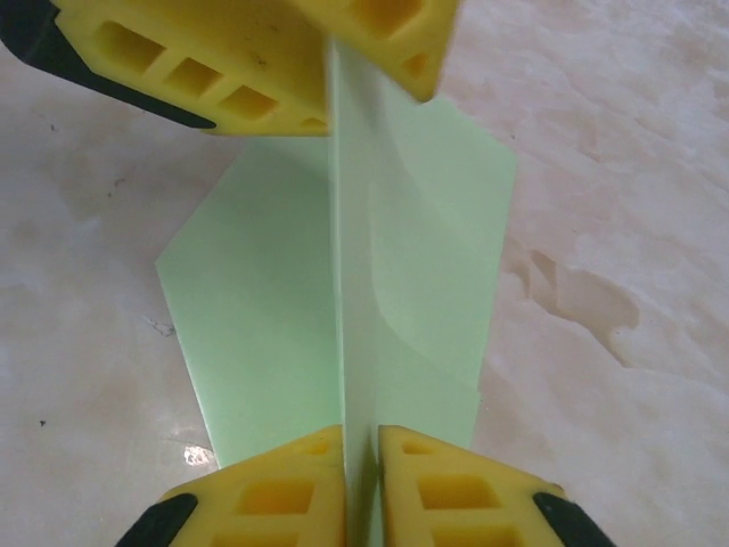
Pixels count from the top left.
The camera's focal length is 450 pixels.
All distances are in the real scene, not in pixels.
Q: Pixel (655, 207) is how far from pixel (303, 49)?
A: 15.7 cm.
Q: Pixel (597, 40) is how far from pixel (122, 365)?
A: 28.3 cm.
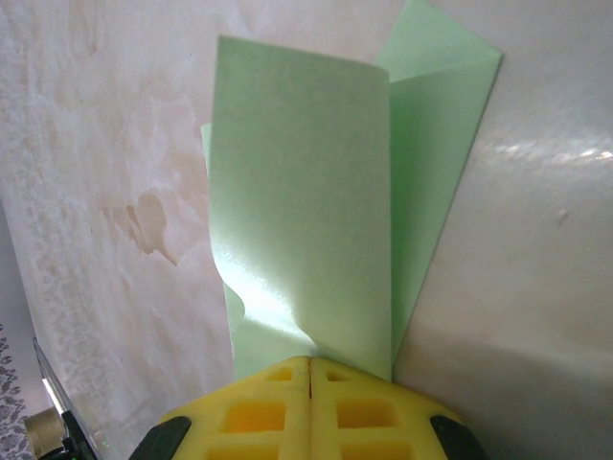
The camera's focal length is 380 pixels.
Q: Pixel (454, 402) is how far from pixel (425, 436)?
A: 1.3 cm.
Q: Pixel (240, 121) is how far from pixel (19, 275)?
A: 69.8 cm.
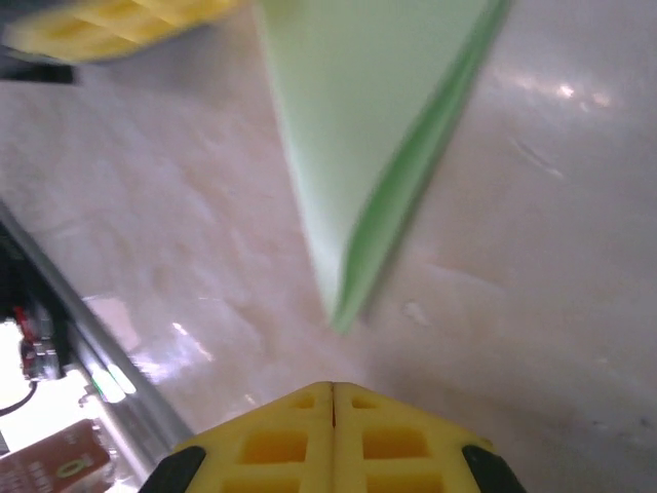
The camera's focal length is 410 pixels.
Q: Pixel (508, 180) is how far from pixel (522, 320)?
A: 2.6 cm.
Q: Pixel (511, 188) is how far from pixel (134, 199)?
A: 15.1 cm.
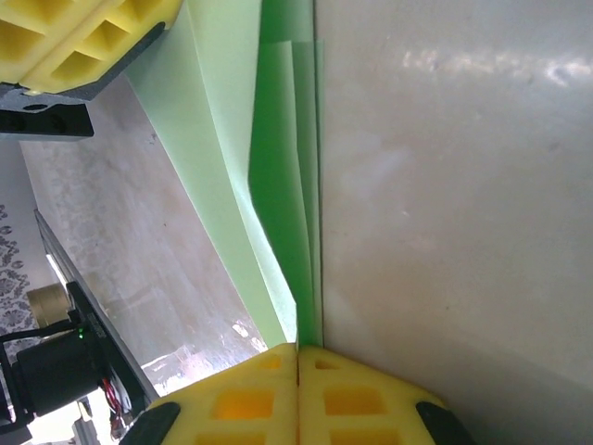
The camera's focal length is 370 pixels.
Q: Pixel (523, 333) is how far from pixel (485, 397)?
A: 1.5 cm.
Q: Pixel (78, 224) is how far from pixel (365, 341)?
A: 29.7 cm.
